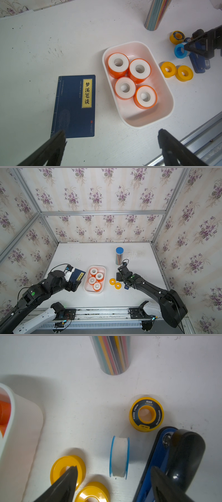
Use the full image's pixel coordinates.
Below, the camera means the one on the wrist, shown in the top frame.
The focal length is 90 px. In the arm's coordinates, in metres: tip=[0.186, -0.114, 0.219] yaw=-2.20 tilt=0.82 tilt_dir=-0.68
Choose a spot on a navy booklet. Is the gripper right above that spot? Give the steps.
Navy booklet: at (73, 107)
Where the gripper would land: (111, 123)
Error right in the picture ≈ -0.120 m
Error up in the picture ≈ 0.046 m
Picture right, in the arm's axes = (cos(yaw), sin(yaw)) = (cos(-2.20), sin(-2.20)) = (-0.589, -0.808)
Picture up, in the arm's axes = (-sin(yaw), cos(yaw)) = (0.808, -0.589)
Move = error right × picture right + error up × picture up = -0.120 × (-0.589, -0.808) + 0.046 × (0.808, -0.589) = (0.108, 0.070) m
Target = tip + move = (0.186, -0.114) + (0.108, 0.070) = (0.294, -0.044) m
Length of the move = √(0.108² + 0.070²) = 0.129 m
Lined up (within 0.02 m)? 0.129 ≥ 0.02, so no
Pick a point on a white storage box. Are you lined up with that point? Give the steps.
White storage box: at (141, 126)
Where the gripper would land: (111, 123)
Error right in the picture ≈ 0.074 m
Error up in the picture ≈ -0.003 m
Picture right, in the arm's axes = (cos(yaw), sin(yaw)) = (cos(-2.20), sin(-2.20)) = (-0.589, -0.808)
Picture up, in the arm's axes = (-sin(yaw), cos(yaw)) = (0.808, -0.589)
Move = error right × picture right + error up × picture up = 0.074 × (-0.589, -0.808) + (-0.003) × (0.808, -0.589) = (-0.046, -0.058) m
Target = tip + move = (0.186, -0.114) + (-0.046, -0.058) = (0.140, -0.172) m
Length of the move = √((-0.046)² + (-0.058)²) = 0.074 m
Lined up (within 0.02 m)? 0.074 ≥ 0.02, so no
